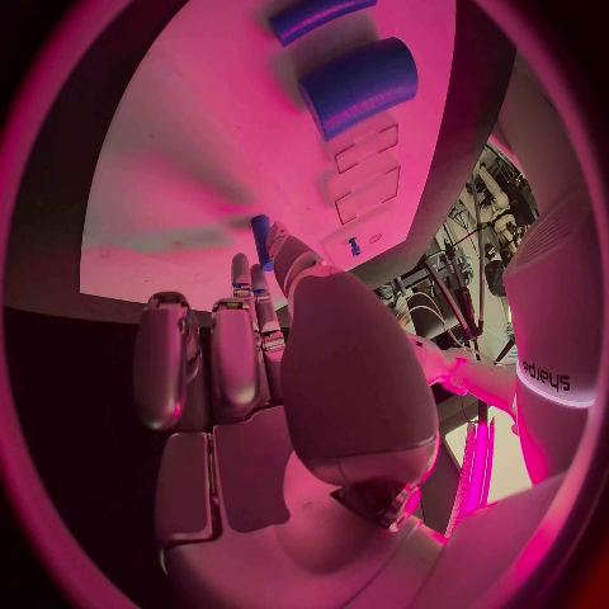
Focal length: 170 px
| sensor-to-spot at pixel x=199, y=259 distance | 16.9 cm. |
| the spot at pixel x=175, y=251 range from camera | 14.2 cm. |
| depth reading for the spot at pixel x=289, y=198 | 14.7 cm. |
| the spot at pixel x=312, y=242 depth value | 22.2 cm. |
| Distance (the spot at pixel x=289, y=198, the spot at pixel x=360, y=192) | 6.7 cm. |
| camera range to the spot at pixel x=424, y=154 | 13.0 cm. |
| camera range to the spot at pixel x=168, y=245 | 13.0 cm. |
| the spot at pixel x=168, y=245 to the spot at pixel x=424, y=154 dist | 27.7 cm. |
